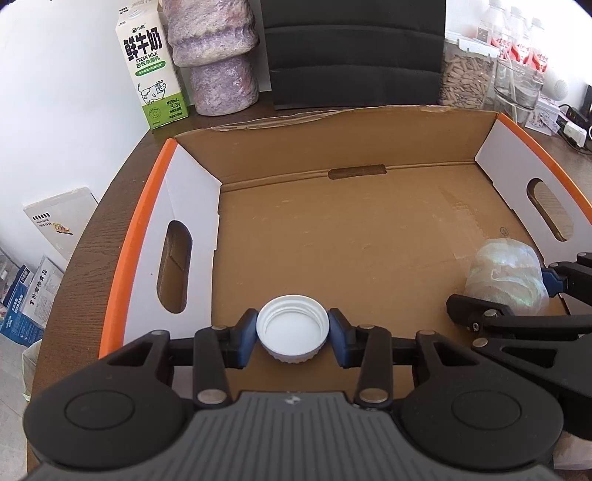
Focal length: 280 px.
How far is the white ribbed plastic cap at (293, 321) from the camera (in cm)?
15.0
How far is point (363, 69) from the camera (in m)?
0.32
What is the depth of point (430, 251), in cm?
19.8
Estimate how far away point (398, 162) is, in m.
0.25
